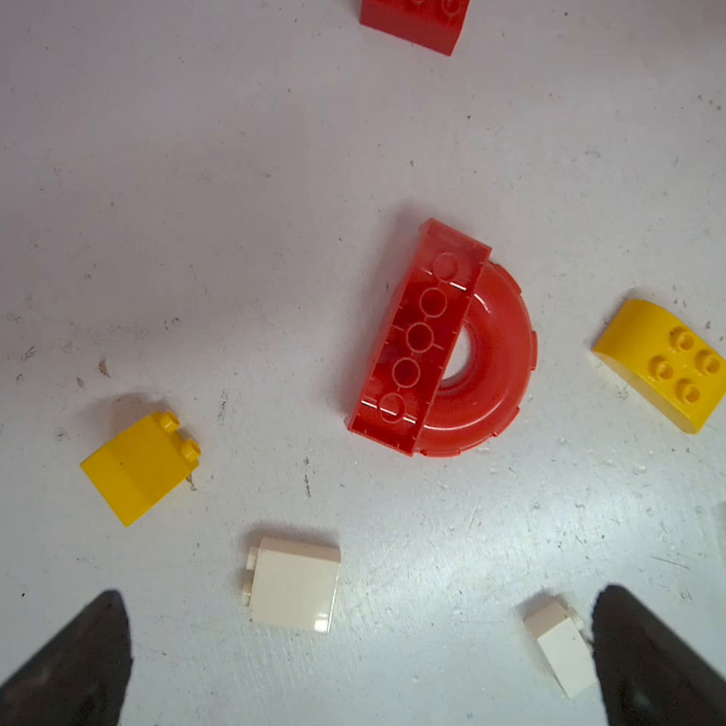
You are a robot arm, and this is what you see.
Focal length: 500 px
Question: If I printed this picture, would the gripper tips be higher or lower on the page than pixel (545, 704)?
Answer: higher

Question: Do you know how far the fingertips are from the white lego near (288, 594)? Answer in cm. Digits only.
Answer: 14.7

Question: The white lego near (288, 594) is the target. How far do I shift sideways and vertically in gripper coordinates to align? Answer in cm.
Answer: 2.9 left; 11.1 down

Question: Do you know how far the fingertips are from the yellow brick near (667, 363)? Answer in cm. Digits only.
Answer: 20.1

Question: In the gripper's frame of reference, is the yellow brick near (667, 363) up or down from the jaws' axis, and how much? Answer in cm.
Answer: 2.5 down

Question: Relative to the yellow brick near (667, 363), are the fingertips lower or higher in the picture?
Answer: lower

